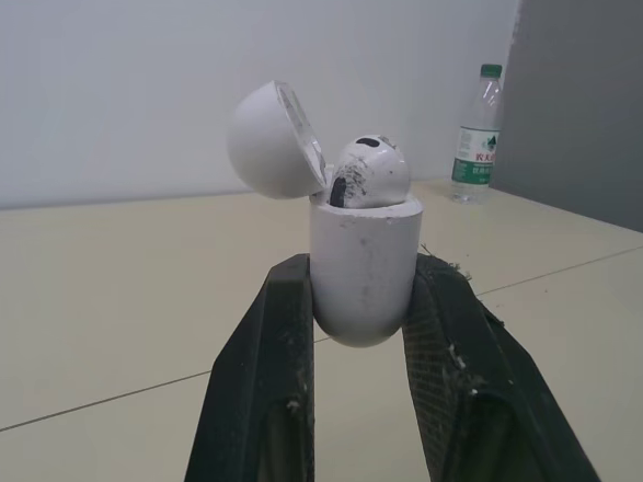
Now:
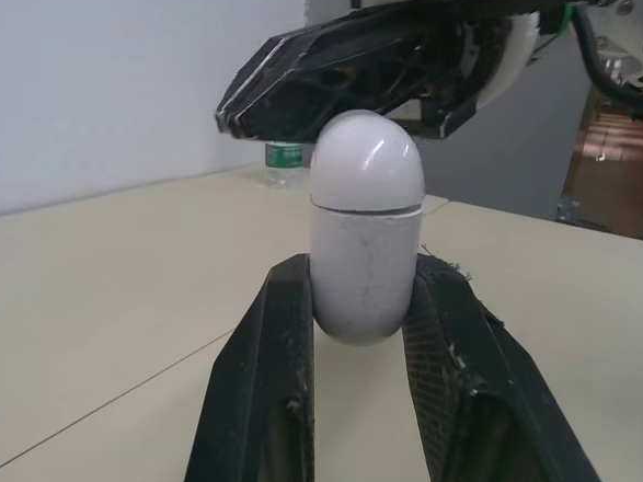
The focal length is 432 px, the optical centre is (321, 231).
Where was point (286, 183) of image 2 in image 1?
[469, 199]
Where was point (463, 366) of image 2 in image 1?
on the gripper
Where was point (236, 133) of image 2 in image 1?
moved
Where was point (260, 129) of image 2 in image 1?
moved
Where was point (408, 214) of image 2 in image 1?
moved
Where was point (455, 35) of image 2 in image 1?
out of view
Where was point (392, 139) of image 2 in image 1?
moved
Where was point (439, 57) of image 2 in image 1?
out of view
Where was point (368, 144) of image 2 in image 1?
moved
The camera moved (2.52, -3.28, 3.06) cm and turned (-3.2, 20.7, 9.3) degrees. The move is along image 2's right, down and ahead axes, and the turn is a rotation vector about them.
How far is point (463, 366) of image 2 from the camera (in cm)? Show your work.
In image 1: it moves with the camera, so can't triangulate
Depth ≈ 6.2 cm
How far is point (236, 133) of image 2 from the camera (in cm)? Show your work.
In image 1: it moved, so can't triangulate
Depth ≈ 9.1 cm
